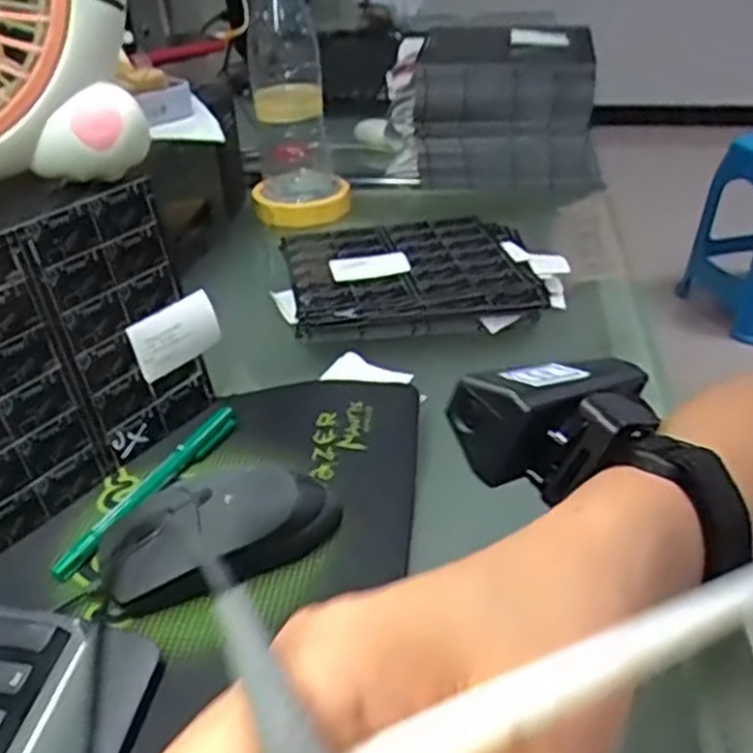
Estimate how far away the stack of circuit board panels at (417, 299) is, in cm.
59.7
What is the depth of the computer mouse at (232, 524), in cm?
36.0
